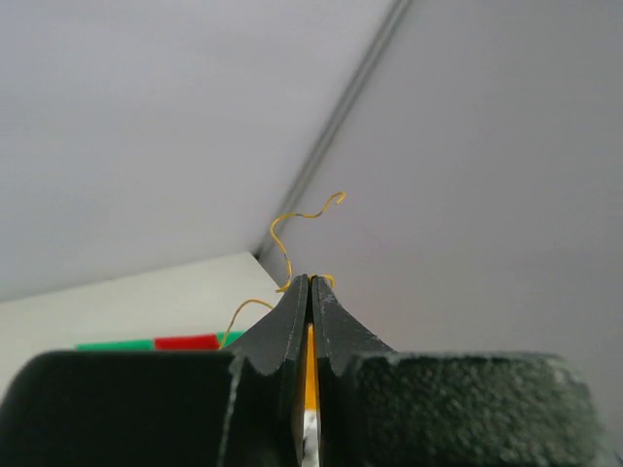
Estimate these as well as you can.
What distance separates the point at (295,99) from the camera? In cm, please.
80.9 centimeters.
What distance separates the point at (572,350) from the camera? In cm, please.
69.9 centimeters.
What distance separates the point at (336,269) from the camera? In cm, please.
101.1 centimeters.
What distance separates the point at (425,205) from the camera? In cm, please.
83.8 centimeters.
